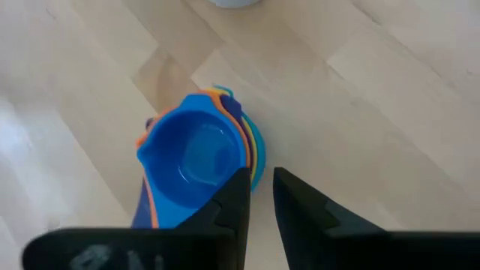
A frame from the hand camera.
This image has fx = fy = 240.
Q1. how far sideways is the blue cup located at (196, 162) from the tool tip
I need it in millimeters.
A1. 41 to the left

Q2. Tool tip moves 100 mm along its heading. Still short of the blue cup located at (196, 162) afterwards? Return a boolean.
A2. False

